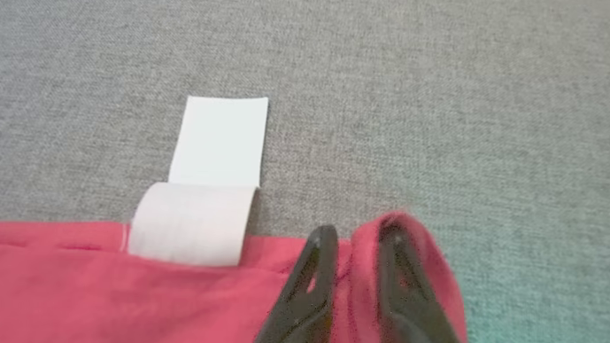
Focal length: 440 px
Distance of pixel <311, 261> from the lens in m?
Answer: 0.092
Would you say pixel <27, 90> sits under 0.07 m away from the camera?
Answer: no
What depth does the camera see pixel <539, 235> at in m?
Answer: 0.113
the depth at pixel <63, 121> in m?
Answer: 0.142
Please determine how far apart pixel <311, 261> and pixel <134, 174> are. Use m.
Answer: 0.064
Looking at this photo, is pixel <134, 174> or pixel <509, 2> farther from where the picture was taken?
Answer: pixel <509, 2>
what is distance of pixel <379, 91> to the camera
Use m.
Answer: 0.143
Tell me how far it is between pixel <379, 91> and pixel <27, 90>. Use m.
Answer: 0.113
